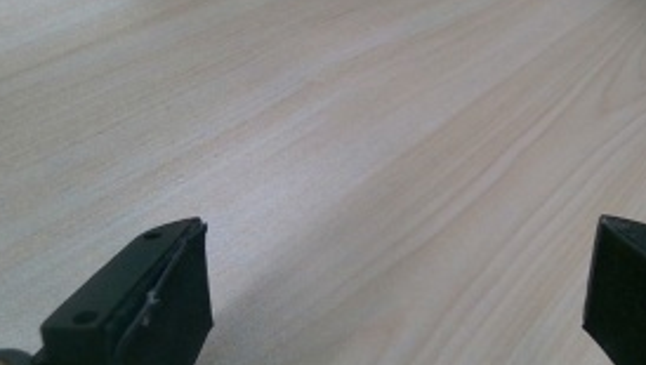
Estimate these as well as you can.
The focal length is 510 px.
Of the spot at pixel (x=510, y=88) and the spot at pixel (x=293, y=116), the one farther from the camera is the spot at pixel (x=510, y=88).
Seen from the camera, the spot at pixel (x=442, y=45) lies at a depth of 205 mm.
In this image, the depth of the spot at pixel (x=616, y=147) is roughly 205 mm.
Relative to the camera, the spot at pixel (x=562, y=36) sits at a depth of 232 mm.
